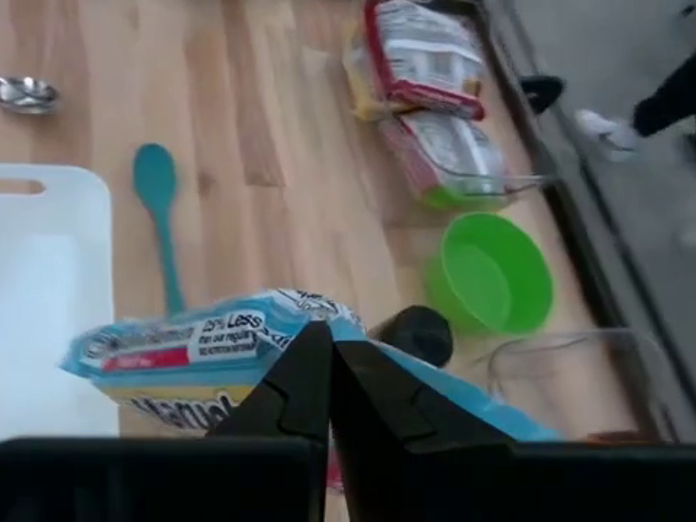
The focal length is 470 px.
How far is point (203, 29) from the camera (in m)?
0.498
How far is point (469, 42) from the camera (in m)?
0.473
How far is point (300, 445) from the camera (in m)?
0.035
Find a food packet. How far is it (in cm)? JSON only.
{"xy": [422, 45], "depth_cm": 45.1}
